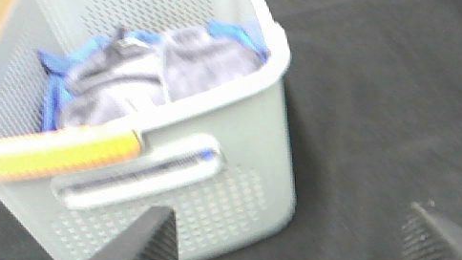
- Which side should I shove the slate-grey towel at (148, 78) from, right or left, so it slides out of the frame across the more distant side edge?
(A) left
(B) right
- A
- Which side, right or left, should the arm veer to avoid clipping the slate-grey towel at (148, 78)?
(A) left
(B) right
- B
